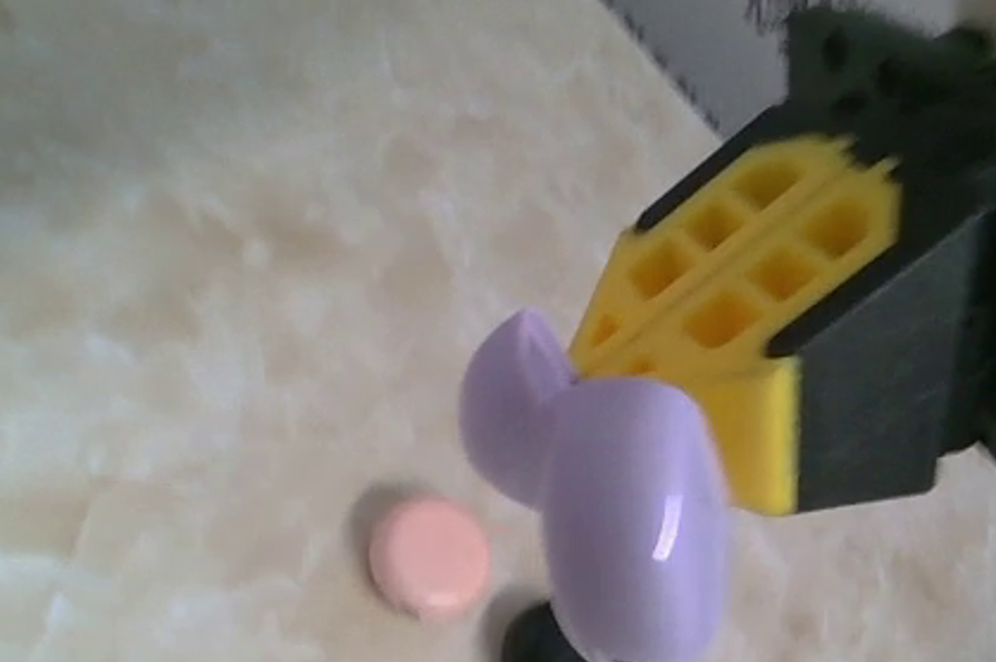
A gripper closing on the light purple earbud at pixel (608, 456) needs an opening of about 24 mm.
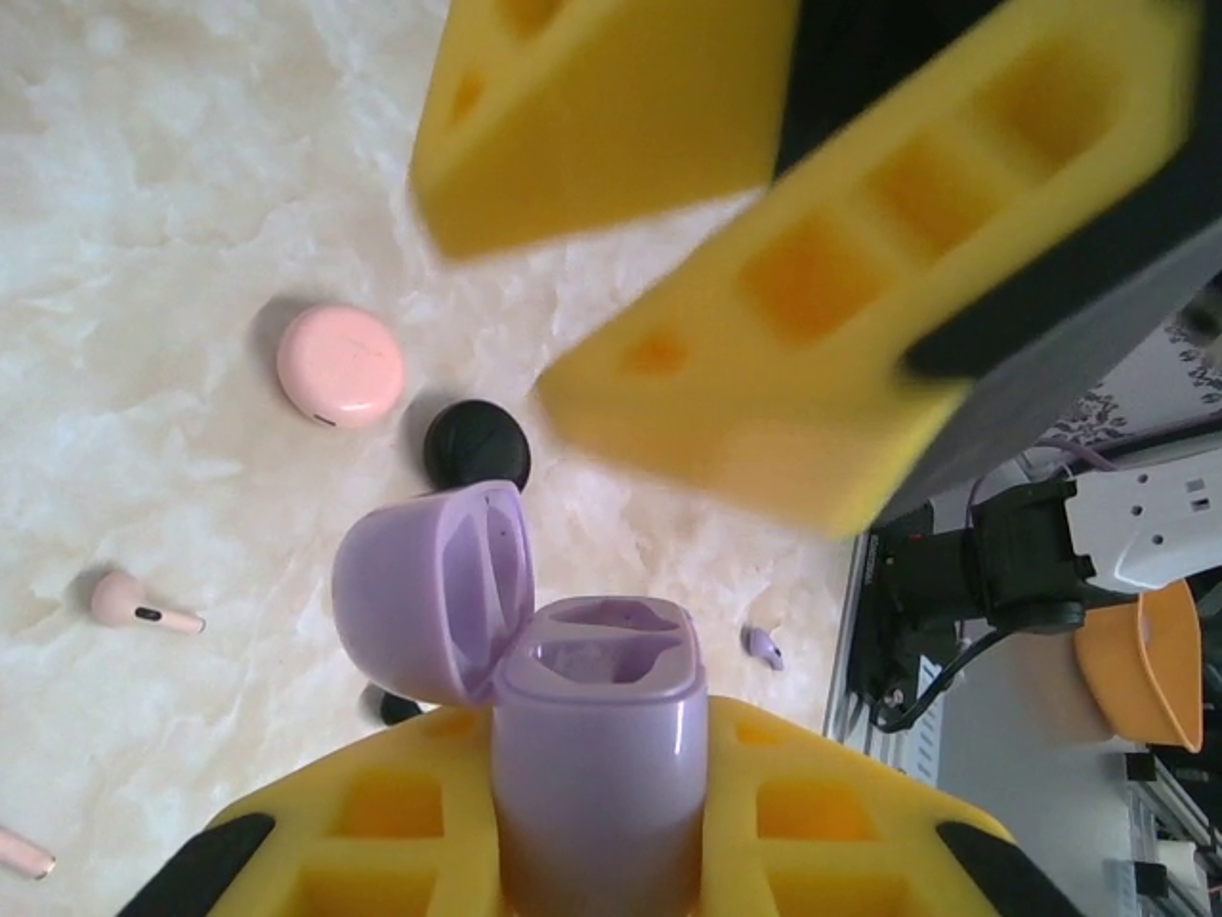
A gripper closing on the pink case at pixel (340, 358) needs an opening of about 47 mm.
